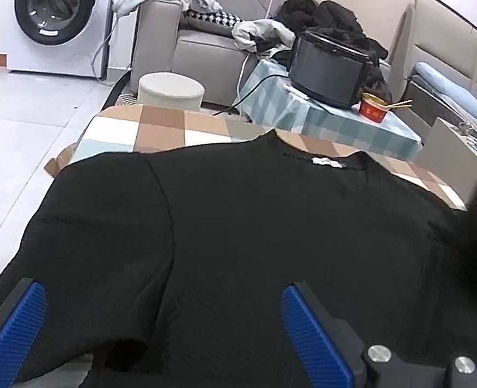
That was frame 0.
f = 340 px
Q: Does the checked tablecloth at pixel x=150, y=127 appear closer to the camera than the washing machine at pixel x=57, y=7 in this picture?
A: Yes.
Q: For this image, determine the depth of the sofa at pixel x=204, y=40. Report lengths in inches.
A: About 66.0in.
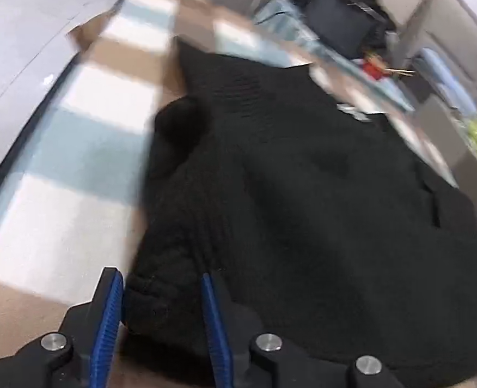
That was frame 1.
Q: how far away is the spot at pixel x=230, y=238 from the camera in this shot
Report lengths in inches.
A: About 7.1in.
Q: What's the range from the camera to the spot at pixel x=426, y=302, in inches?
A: About 10.4in.
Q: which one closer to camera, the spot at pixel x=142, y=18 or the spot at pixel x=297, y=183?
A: The spot at pixel x=297, y=183.
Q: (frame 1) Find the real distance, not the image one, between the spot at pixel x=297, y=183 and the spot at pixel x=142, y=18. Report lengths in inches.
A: About 13.1in.
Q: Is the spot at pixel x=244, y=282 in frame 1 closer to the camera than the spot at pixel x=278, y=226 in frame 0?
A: Yes.
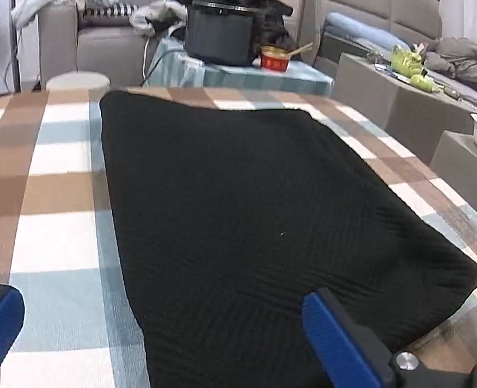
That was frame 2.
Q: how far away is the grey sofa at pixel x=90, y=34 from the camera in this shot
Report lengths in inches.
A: About 59.9in.
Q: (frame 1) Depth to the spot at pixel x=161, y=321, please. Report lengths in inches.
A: About 6.1in.
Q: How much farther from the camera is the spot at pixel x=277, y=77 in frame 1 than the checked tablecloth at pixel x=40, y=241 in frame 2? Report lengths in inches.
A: 7.5in.
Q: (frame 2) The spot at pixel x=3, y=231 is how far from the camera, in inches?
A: About 8.6in.
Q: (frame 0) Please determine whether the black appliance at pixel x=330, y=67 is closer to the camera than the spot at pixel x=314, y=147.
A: No.
